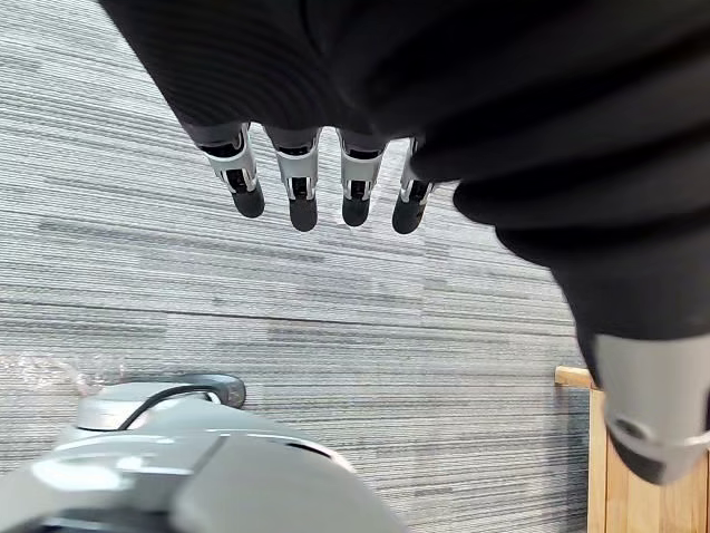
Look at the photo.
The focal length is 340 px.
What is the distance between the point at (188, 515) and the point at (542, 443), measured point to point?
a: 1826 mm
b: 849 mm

b

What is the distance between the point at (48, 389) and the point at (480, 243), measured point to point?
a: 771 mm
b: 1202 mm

a

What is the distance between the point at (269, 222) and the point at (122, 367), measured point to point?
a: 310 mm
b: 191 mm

a

